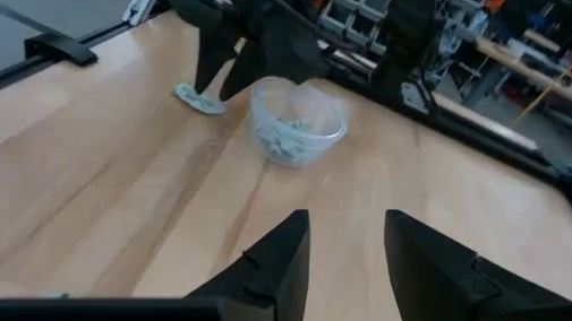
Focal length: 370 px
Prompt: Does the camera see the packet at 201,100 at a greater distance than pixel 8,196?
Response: Yes

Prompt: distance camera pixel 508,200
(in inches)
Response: 20.1 in

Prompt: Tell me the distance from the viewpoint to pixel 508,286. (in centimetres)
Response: 5.9 cm

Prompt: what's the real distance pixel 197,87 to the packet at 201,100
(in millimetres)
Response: 29 mm

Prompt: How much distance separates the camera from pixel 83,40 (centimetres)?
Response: 41.9 cm

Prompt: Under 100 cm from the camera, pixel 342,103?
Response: Yes

